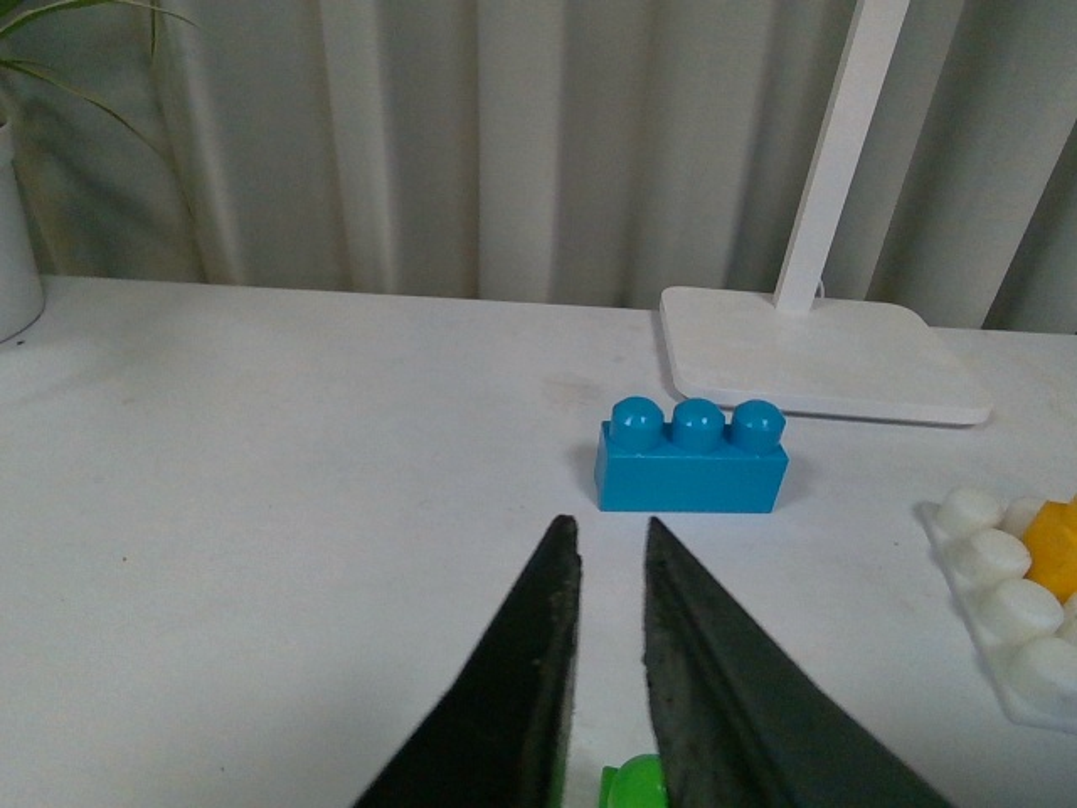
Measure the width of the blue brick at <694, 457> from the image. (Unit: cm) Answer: Approximately 6.3 centimeters.
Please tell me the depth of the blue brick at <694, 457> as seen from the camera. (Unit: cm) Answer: Approximately 35.0 centimeters.
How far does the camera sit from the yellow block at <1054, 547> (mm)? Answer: Approximately 315 millimeters.
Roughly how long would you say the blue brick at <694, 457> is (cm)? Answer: Approximately 10.0 centimeters.
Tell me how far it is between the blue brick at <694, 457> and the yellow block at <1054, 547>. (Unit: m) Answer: Approximately 0.172 meters.
